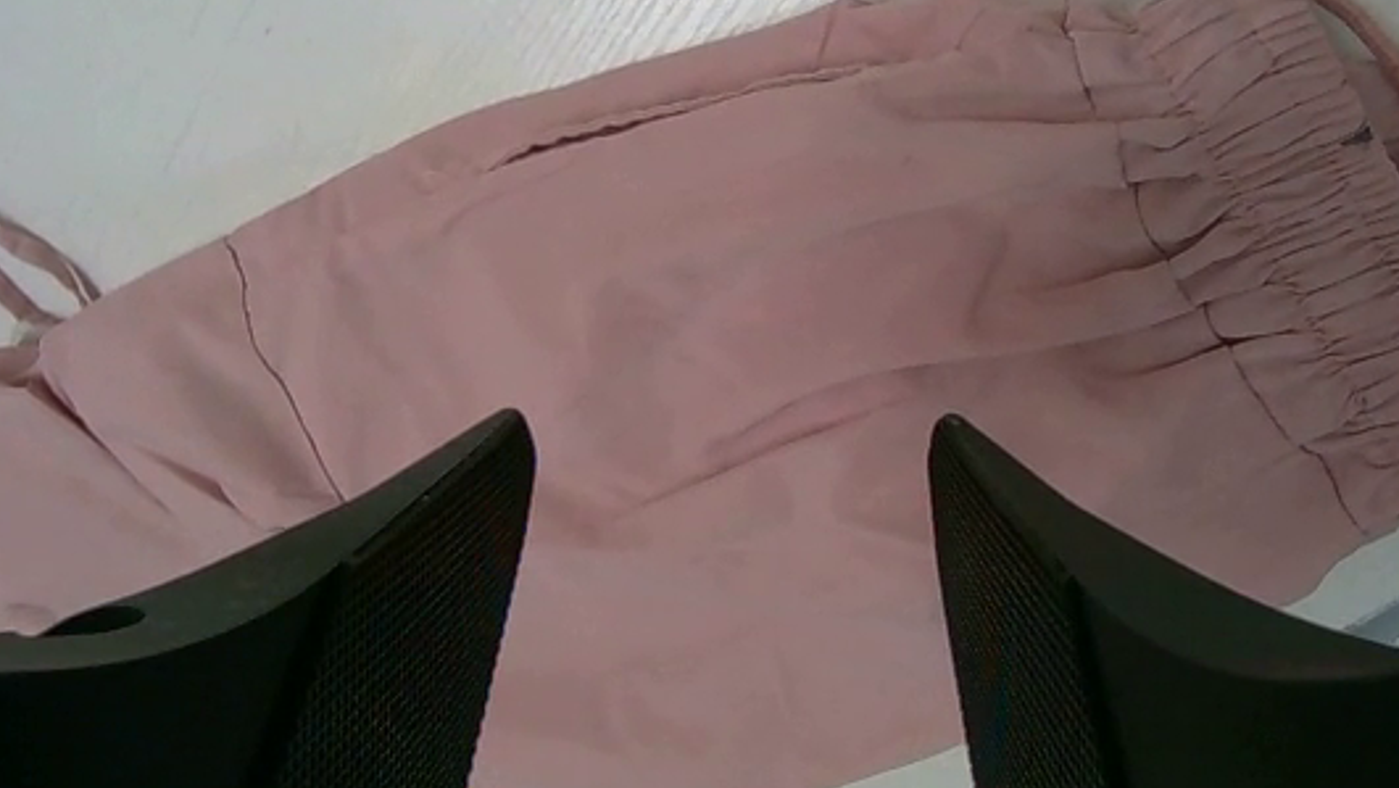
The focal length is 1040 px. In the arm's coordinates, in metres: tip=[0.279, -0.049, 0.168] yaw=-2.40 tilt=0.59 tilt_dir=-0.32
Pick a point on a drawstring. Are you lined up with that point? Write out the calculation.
Drawstring: at (1392, 61)
Where the gripper would land: (905, 205)
Offset right in the image ≈ 0.109 m
Offset up in the image ≈ 0.039 m
Image right, in the arm's axes = (cos(yaw), sin(yaw)) = (cos(-2.40), sin(-2.40)) = (-0.737, -0.675)
Image up, in the arm's axes = (-sin(yaw), cos(yaw)) = (0.675, -0.737)
Move = offset right × image right + offset up × image up = 0.109 × (-0.737, -0.675) + 0.039 × (0.675, -0.737) = (-0.054, -0.102) m
Goal = tip + move = (0.279, -0.049) + (-0.054, -0.102) = (0.225, -0.151) m
Length of the move = √((-0.054)² + (-0.102)²) = 0.115 m
Lined up (within 0.02 m)? 0.115 ≥ 0.02, so no
